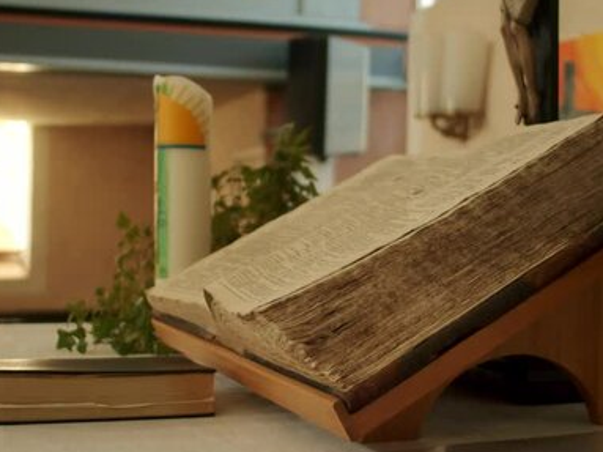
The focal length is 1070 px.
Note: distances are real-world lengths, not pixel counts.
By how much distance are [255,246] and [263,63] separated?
4.26 metres

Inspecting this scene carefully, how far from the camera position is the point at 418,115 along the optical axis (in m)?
4.12

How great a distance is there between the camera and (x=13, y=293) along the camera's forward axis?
25.6 feet

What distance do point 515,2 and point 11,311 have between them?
705 cm

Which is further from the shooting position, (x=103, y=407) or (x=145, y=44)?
(x=145, y=44)

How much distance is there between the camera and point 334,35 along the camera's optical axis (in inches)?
212

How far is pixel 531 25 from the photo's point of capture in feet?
4.02

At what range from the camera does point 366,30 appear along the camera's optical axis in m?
5.38

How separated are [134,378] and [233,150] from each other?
5.23 m

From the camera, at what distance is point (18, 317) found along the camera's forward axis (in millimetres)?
7631

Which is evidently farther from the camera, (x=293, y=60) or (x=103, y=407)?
(x=293, y=60)

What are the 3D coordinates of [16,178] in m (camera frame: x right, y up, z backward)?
(-2.22, 0.37, -8.31)

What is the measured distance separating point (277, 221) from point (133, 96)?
5.06m

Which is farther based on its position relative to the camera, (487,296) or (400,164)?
(400,164)

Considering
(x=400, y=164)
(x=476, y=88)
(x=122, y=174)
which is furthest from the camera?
(x=122, y=174)

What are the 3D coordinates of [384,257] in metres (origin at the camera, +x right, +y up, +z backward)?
(0.07, -0.02, -0.85)

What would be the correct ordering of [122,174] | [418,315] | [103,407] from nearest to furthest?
[418,315], [103,407], [122,174]

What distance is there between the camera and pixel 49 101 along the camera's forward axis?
642 cm

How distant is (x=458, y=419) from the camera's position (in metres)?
1.05

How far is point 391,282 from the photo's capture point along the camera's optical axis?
0.84 m

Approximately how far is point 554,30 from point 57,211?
699 centimetres

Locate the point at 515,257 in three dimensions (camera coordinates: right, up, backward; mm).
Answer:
(175, -26, -885)

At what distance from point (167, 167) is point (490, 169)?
59cm
